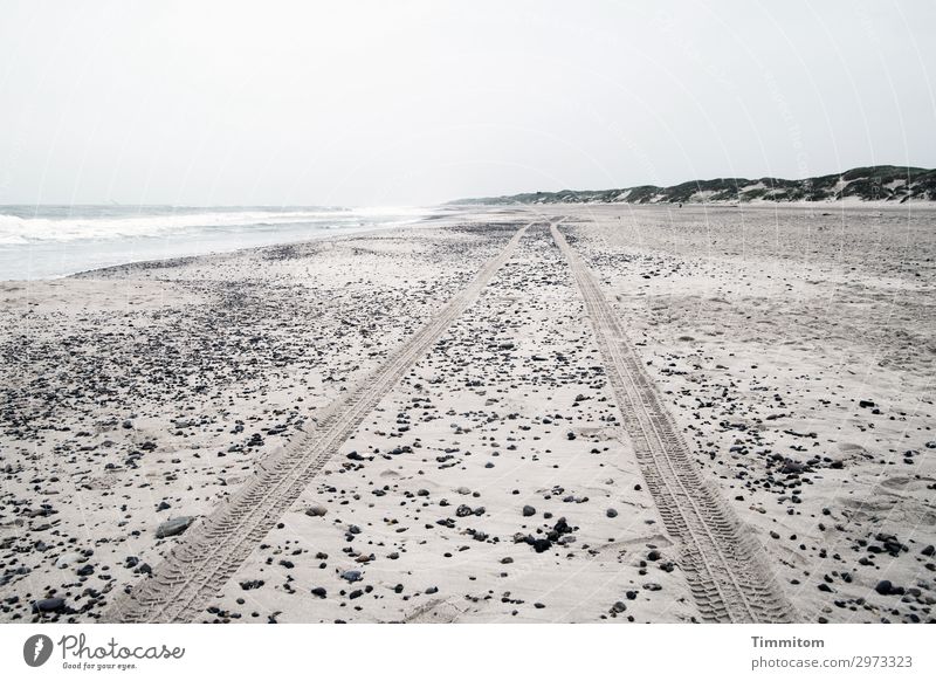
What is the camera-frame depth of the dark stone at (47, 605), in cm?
496.9
